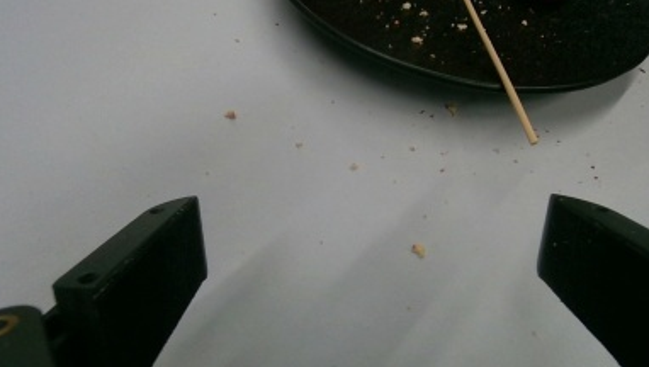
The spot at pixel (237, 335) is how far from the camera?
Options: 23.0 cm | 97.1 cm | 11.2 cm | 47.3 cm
11.2 cm
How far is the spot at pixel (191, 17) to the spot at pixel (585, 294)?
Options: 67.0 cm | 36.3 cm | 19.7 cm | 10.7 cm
19.7 cm
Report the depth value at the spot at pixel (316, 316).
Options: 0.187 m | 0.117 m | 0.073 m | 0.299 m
0.117 m
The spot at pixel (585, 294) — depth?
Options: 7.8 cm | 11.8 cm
7.8 cm
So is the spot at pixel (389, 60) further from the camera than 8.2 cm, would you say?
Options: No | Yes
Yes
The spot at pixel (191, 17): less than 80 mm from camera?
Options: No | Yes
No
